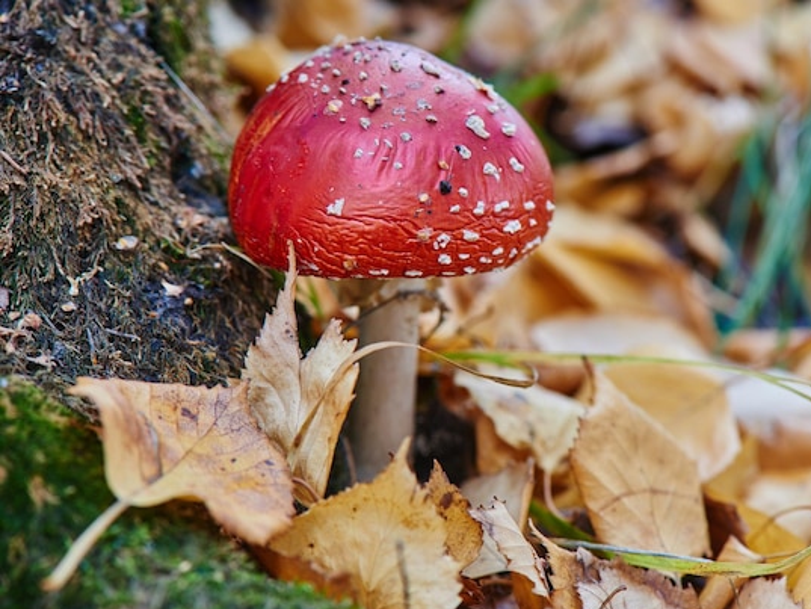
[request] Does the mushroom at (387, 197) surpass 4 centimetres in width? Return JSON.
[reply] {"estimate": true}
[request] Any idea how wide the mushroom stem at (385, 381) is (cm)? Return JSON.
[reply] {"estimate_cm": 1.5}
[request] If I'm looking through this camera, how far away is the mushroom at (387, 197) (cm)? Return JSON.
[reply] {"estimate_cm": 30.5}
